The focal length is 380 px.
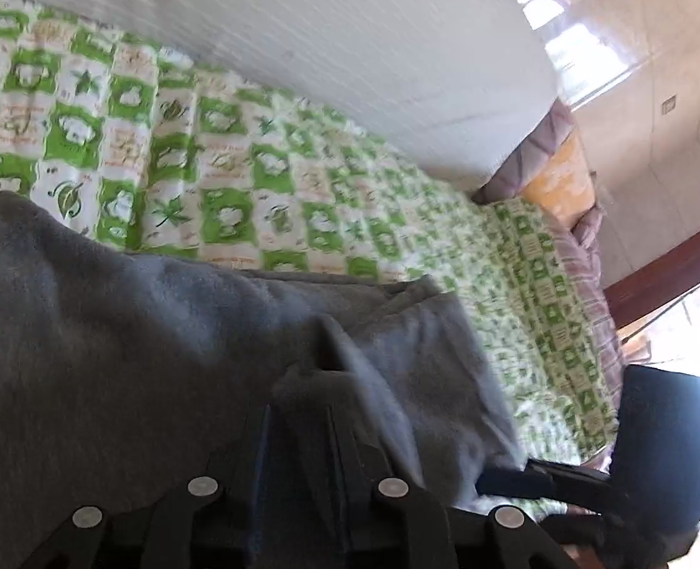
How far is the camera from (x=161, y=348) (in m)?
0.134

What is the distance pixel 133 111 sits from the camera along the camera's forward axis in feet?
0.689

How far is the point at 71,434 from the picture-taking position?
0.097m

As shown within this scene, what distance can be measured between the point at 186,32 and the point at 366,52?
0.215 m

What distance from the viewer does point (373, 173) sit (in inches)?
15.78

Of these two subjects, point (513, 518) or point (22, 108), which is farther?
point (22, 108)

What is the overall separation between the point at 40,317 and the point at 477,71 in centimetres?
61.0

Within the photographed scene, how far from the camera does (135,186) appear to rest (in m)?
0.193

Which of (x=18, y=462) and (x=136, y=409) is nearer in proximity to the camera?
(x=18, y=462)

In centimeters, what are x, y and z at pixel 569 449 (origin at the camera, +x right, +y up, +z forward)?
(34.7, -24.0, 48.1)

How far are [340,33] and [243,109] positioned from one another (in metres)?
0.168

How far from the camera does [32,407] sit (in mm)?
90

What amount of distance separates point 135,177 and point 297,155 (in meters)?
0.148

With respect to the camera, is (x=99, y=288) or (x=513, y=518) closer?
(x=513, y=518)

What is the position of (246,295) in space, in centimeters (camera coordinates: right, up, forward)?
(-4.8, -0.5, 17.5)

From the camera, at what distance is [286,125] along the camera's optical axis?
1.053 ft

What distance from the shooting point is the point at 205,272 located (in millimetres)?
168

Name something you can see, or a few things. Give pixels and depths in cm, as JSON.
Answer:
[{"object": "green-and-white patterned bedspread", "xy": [65, 99], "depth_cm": 16.7}]
